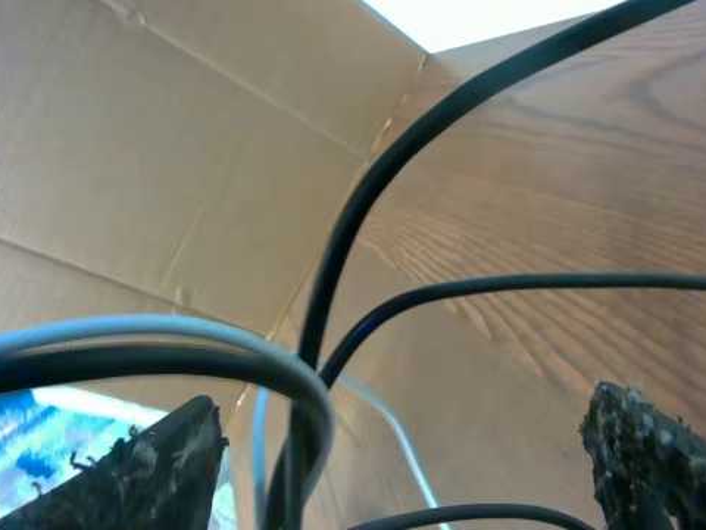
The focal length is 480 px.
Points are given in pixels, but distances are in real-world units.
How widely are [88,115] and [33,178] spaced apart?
12.4 cm

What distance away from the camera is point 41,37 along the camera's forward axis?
677mm

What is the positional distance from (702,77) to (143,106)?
71.4 cm

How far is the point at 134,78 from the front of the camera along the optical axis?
0.73m

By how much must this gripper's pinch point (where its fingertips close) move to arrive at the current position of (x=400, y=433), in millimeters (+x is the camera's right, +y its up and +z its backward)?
(42, -134, -381)

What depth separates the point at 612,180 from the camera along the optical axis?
1.229 ft

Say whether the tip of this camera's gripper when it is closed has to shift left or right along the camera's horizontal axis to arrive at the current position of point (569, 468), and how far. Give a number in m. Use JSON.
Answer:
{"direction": "right", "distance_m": 0.138}

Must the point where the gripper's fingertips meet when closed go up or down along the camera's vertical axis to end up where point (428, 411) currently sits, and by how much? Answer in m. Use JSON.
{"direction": "down", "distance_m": 0.106}

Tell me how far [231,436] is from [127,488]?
0.90 m

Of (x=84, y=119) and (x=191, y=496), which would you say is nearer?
(x=191, y=496)

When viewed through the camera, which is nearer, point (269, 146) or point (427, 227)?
point (427, 227)

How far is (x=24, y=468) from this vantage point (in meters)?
0.87

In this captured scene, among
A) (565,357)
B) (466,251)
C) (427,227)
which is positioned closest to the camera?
(565,357)

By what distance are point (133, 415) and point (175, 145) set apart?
0.49 meters

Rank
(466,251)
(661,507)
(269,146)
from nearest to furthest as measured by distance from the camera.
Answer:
(661,507) < (466,251) < (269,146)

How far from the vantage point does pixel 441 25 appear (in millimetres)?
725

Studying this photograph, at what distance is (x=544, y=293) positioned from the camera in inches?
15.32

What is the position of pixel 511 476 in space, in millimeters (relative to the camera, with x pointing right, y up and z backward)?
(117, -156, -344)

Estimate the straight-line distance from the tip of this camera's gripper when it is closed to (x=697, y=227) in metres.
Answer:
0.31

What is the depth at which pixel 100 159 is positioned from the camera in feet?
2.46

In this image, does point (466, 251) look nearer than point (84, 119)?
Yes

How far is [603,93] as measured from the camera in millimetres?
424

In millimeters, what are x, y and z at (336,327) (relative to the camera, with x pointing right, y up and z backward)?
(-23, -92, -708)

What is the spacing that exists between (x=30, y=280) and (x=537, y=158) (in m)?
0.77

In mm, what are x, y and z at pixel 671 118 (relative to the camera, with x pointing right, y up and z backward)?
(248, 114, -349)

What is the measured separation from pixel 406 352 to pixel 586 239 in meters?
0.23

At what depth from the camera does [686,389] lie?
26.4cm
